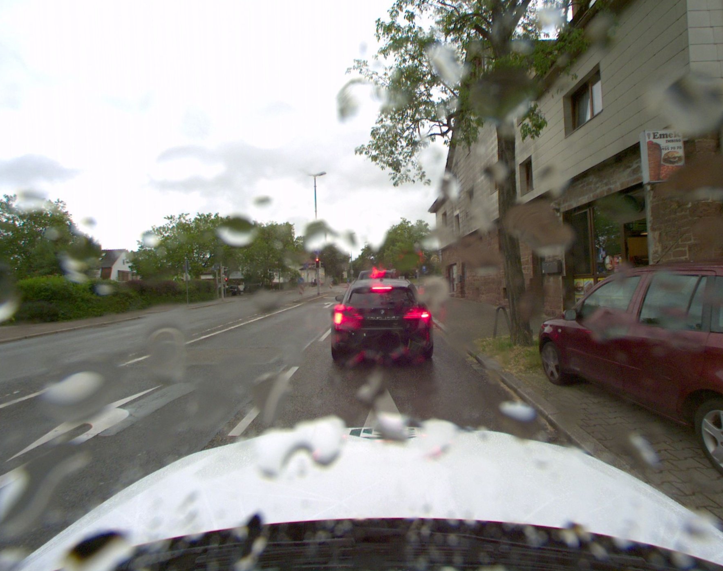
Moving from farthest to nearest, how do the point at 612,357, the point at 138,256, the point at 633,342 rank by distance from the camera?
the point at 138,256 → the point at 612,357 → the point at 633,342

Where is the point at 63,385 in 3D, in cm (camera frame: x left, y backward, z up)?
(443, -613, -146)

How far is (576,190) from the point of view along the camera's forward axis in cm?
999

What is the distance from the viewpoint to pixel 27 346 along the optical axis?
11431 mm

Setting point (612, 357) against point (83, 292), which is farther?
point (83, 292)

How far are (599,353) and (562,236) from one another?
309 inches

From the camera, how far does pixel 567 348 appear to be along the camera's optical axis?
4630 mm

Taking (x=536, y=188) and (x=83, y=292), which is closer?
(x=536, y=188)

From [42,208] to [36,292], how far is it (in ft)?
157

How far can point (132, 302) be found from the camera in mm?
24203

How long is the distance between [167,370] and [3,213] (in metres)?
63.3

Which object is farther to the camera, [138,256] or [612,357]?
[138,256]

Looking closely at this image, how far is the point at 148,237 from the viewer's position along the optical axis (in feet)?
188

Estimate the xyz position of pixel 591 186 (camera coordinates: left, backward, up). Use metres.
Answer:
(-5.59, -9.37, 2.38)

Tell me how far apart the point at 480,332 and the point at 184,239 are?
5059 cm

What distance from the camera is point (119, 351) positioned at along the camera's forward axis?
30.5 ft

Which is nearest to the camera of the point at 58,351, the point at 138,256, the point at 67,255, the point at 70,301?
the point at 58,351

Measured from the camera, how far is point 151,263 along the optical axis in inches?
2061

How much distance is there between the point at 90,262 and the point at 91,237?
344 centimetres

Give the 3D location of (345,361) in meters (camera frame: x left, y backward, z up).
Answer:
(0.26, -6.69, -1.25)

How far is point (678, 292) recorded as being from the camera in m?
3.25

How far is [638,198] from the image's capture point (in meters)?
7.93

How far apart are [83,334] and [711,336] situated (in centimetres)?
1593
